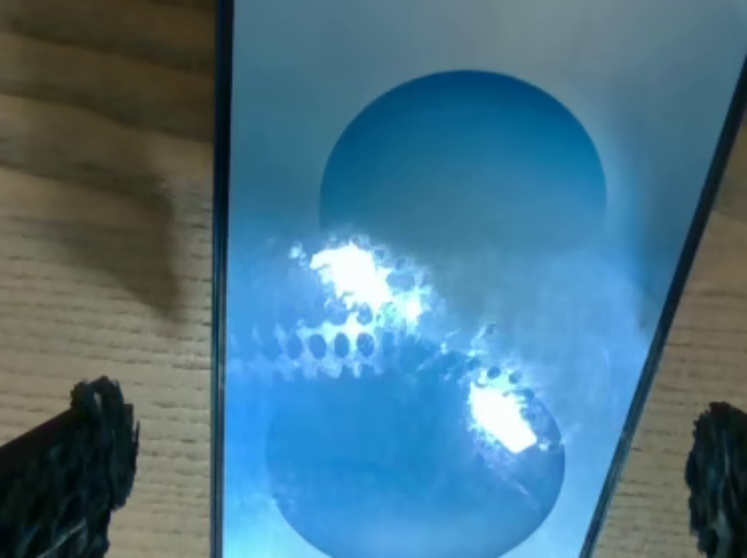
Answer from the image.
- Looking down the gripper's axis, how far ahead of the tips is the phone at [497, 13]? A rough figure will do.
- 24 mm.
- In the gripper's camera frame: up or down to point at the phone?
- Up.
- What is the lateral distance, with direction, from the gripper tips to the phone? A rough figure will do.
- 13 mm right.
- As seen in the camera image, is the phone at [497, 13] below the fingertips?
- No.
